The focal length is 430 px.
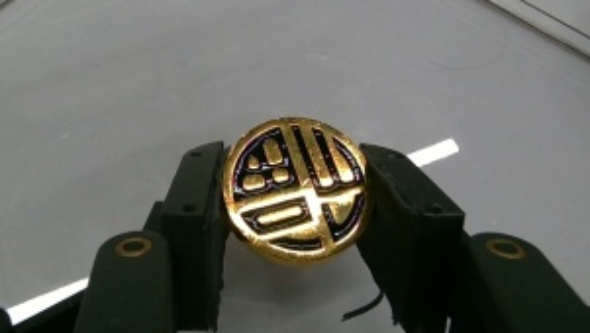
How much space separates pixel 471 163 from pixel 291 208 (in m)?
0.09

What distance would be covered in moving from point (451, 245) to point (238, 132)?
0.263 feet

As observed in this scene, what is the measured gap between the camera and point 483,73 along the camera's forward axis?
0.16m

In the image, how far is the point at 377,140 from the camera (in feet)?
0.47

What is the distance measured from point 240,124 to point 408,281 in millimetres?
79

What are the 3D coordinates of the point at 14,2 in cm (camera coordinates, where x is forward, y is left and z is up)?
(14.1, 10.1, 5.9)

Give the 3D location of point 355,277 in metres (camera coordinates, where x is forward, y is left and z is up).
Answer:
(0.123, -0.017, -0.031)

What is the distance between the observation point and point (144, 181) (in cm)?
12.4

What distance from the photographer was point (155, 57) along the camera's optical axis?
14.1cm

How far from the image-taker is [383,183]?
8.1 cm

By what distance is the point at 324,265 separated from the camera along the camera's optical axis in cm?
12.3

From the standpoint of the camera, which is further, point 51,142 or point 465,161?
point 465,161

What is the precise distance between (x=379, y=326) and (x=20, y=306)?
0.314ft

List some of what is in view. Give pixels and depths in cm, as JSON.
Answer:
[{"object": "round gold-and-black token", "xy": [295, 190], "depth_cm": 7.9}]

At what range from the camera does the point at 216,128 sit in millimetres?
135

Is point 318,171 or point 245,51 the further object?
point 245,51

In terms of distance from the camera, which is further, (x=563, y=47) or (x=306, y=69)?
(x=563, y=47)

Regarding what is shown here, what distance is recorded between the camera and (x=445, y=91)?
0.15 m
